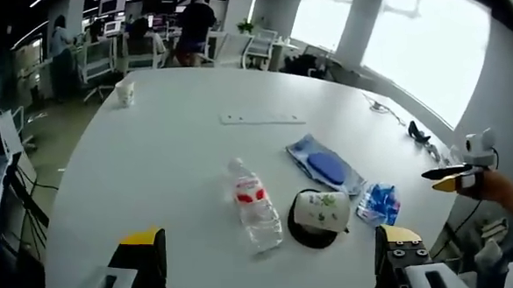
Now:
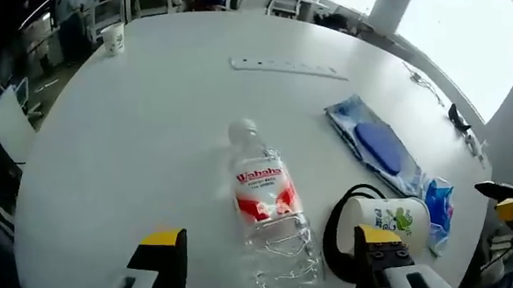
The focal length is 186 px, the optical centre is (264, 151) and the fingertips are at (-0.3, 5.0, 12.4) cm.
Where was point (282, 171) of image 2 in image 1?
[258, 181]
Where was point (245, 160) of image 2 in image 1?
[238, 178]
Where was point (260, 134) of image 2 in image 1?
[244, 166]
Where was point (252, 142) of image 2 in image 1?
[241, 169]
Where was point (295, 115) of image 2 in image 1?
[266, 153]
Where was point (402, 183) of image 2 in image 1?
[344, 189]
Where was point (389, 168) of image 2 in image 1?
[334, 180]
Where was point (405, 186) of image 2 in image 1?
[347, 191]
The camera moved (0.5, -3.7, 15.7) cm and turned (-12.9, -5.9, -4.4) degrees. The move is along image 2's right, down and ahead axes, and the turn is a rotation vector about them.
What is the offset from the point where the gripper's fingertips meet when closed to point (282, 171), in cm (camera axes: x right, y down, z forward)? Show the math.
Match in image 1: (258, 181)
Lens distortion: small
Corrected for the turn = (258, 181) rotated by (12.9, 5.9, 4.4) degrees = (277, 139)
Shift in y = 139 − 171 = -32 px
Pixels from centre = 139 − 151 = -12 px
Depth = (focal length × move down − pixels from centre × move ahead) / shift = (186 × (-3.7) − (-12) × 15.7) / (-32) = (-688.2 − (-188.4)) / (-32) = -499.8 / (-32) = 15.6 cm
Right of the camera = (x − centre x) × depth / focal length = (282 − 264) × 15.6 / 186 = 1.5 cm
Down from the camera = (y − centre y) × depth / focal length = (171 − 151) × 15.6 / 186 = 1.7 cm
From the fingertips = (right, down, depth) − fingertips = (1.5, 1.7, 15.6) − (-0.3, 5.0, 12.4) = (1.8, -3.3, 3.2) cm
Between the fingers? no
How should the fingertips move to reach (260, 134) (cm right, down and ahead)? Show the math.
Match in image 1: (244, 166)
Lens distortion: too large to triangulate
Depth ≈ 24.7 cm
Right of the camera = (x − centre x) × depth / focal length = (260 − 264) × 24.7 / 186 = -0.5 cm
Down from the camera = (y − centre y) × depth / focal length = (134 − 151) × 24.7 / 186 = -2.3 cm
From the fingertips = (right, down, depth) − fingertips = (-0.5, -2.3, 24.7) − (-0.3, 5.0, 12.4) = (-0.2, -7.3, 12.3) cm
Between the fingers? no
